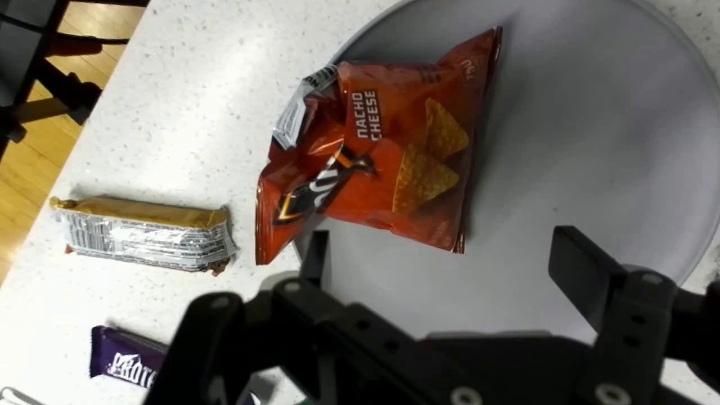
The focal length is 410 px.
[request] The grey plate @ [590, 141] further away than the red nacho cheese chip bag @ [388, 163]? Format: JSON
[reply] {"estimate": true}
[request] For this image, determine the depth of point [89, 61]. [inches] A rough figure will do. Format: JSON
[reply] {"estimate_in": 44}
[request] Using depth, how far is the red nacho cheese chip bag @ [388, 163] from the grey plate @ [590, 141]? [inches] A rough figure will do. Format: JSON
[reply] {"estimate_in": 5}
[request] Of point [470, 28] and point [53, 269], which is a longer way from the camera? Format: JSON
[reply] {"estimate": "point [53, 269]"}
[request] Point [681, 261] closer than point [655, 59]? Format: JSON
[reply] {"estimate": false}
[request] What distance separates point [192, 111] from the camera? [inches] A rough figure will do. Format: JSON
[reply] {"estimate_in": 11}
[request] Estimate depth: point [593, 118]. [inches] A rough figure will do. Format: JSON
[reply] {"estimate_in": 10}
